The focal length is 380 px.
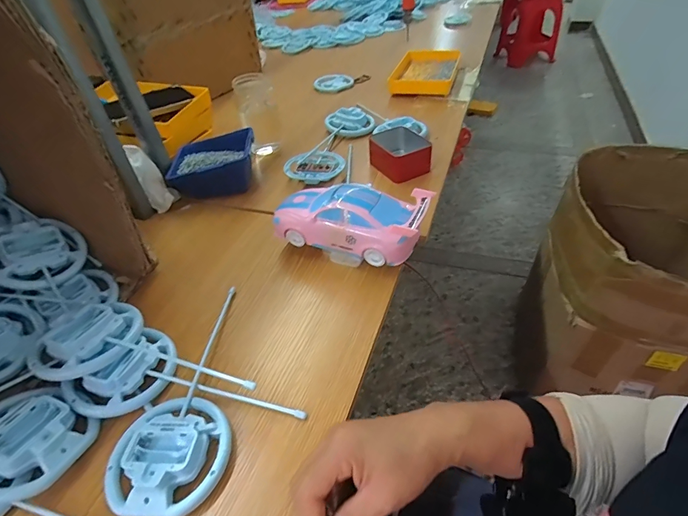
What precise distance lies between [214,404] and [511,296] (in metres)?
1.22

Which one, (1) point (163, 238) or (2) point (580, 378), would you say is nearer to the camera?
(1) point (163, 238)

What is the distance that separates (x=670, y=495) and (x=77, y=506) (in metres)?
0.45

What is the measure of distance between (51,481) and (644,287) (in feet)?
2.91

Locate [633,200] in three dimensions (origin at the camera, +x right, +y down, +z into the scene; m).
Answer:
(0.769, -0.152, 1.013)

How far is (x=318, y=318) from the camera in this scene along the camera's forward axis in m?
0.45

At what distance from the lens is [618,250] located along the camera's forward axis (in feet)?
2.35

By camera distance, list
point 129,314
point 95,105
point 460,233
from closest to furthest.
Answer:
point 129,314, point 95,105, point 460,233

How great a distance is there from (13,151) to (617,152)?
1.18 meters

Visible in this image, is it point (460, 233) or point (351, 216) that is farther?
point (460, 233)

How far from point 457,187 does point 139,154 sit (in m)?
1.34

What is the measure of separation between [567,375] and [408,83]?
2.539 ft

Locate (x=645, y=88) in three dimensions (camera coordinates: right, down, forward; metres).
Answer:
(0.588, -0.330, 0.743)

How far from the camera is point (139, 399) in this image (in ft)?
1.26

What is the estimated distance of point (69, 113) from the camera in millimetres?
389

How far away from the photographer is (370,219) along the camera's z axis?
1.458 feet

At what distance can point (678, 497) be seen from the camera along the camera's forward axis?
0.849 ft

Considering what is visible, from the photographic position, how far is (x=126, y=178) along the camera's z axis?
0.58m

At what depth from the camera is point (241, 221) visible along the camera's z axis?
60.8cm

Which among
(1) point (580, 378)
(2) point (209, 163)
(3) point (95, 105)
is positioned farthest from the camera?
(1) point (580, 378)

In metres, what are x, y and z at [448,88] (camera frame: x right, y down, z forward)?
(0.225, -0.362, 0.819)

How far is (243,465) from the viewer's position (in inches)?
13.36

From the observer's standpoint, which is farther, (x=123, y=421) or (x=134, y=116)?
(x=134, y=116)
